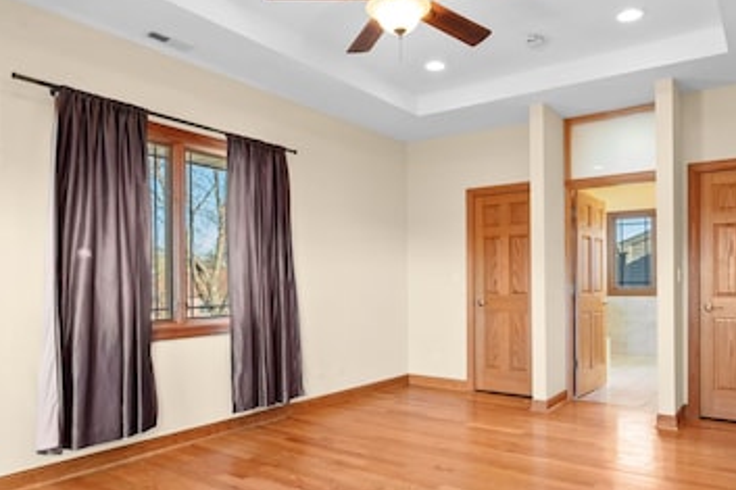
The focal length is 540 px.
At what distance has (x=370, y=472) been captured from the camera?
11.0 feet

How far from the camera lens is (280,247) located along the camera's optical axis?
189 inches

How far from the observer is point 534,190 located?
489 centimetres

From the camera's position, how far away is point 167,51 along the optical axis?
4180 millimetres

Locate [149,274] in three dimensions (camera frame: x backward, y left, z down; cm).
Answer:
(-390, 148, 22)

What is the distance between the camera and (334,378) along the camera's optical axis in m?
5.35

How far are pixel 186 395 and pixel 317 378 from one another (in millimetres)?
1355

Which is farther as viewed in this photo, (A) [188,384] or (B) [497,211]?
(B) [497,211]

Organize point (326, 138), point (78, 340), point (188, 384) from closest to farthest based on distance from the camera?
point (78, 340) < point (188, 384) < point (326, 138)

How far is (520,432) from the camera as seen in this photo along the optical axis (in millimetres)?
4088

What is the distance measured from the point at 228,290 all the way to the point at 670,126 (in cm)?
379

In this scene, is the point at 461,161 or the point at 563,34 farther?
the point at 461,161

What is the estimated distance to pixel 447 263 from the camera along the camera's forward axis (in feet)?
19.8

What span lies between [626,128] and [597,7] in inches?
64.2

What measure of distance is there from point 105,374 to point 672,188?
4279 millimetres

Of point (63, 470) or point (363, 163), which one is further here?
point (363, 163)

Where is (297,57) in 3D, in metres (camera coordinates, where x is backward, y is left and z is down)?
(-4.20, 0.50, -1.38)

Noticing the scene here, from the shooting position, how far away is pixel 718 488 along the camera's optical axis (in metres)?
2.77

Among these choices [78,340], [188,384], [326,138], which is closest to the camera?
[78,340]

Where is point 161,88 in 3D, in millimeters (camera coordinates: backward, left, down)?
(-4182, 1460, -1111)

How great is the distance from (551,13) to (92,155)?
3.15 meters

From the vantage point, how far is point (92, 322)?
3589 mm

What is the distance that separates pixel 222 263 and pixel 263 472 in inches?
70.3
